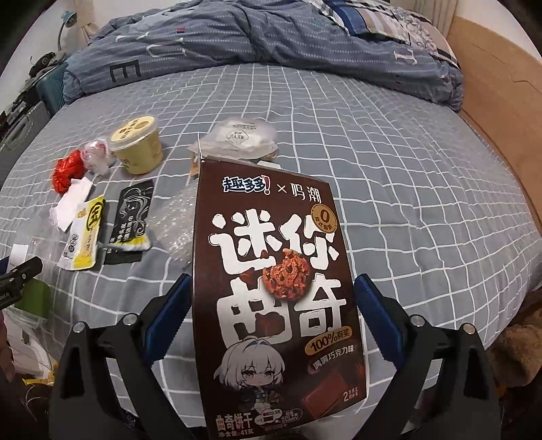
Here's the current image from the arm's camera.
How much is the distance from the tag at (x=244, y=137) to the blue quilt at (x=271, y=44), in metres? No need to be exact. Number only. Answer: 0.56
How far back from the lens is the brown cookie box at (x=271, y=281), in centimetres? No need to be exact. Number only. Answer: 10
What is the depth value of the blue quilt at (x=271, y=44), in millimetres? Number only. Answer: 518
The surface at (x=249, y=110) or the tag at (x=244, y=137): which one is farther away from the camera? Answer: surface at (x=249, y=110)
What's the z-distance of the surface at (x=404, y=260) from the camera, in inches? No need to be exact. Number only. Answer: 8
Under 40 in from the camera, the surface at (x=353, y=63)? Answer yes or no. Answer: Yes.
